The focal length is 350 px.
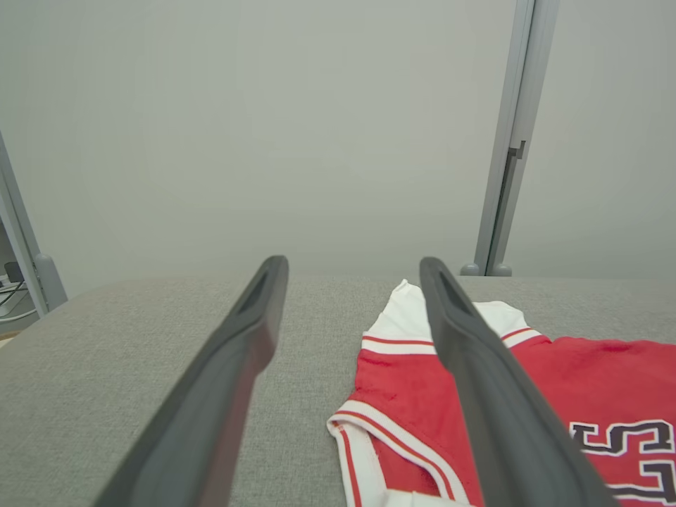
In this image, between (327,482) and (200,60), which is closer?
(327,482)

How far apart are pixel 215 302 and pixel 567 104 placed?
0.681m

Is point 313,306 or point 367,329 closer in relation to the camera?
point 367,329

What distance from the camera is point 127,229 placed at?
0.784 m

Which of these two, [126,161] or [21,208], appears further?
[21,208]

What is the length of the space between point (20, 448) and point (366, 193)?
592 mm

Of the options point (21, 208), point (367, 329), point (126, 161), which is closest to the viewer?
point (367, 329)

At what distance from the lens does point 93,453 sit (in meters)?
0.236

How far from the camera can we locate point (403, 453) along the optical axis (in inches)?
8.57

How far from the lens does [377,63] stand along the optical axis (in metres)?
0.592

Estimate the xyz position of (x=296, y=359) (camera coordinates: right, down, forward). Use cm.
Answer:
(-3.5, 9.2, 30.6)

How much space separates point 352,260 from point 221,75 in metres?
0.441

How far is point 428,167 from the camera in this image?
0.663 meters

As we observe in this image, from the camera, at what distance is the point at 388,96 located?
0.614 meters

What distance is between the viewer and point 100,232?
0.793 meters

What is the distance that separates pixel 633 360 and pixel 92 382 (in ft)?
1.473

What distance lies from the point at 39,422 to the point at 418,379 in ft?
0.934

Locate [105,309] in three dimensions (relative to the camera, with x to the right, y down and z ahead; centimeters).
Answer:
(-26.5, 6.4, 41.1)

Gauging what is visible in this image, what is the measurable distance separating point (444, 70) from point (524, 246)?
0.405 m

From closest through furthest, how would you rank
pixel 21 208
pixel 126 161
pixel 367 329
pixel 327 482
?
1. pixel 327 482
2. pixel 367 329
3. pixel 126 161
4. pixel 21 208

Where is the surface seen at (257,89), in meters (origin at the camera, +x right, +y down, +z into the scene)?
(-0.147, -0.302, 0.631)

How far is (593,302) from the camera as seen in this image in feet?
1.222

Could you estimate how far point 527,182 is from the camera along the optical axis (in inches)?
26.06
